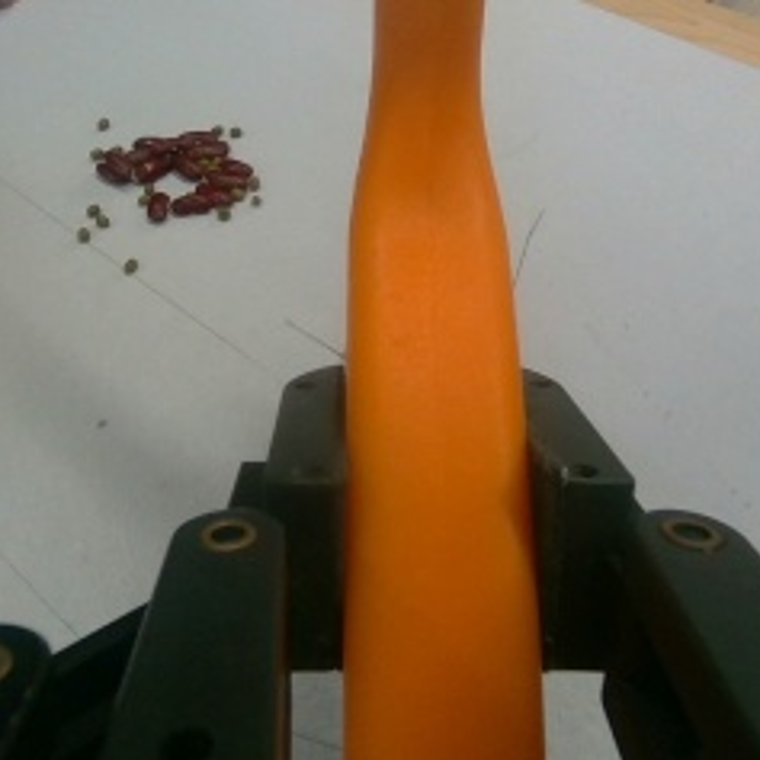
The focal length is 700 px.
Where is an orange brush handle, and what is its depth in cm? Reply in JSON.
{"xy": [444, 626], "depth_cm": 7.7}
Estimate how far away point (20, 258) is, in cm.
25.1
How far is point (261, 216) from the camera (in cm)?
26.9
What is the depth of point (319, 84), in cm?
32.3
